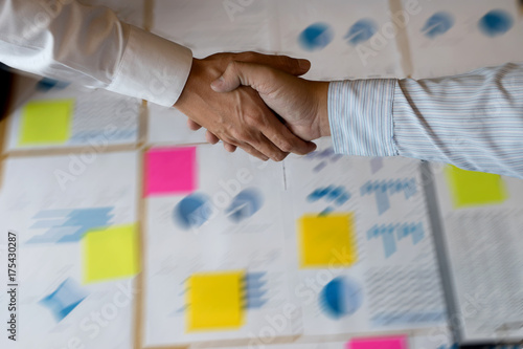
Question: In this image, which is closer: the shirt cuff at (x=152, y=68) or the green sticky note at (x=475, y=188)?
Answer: the shirt cuff

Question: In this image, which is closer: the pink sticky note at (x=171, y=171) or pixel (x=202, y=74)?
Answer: pixel (x=202, y=74)

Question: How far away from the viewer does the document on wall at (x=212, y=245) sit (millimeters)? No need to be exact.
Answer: 763 mm

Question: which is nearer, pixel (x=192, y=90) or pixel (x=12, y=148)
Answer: pixel (x=192, y=90)

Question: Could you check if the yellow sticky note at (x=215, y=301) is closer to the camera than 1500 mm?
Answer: yes

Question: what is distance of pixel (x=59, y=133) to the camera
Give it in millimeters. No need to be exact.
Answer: 810 mm

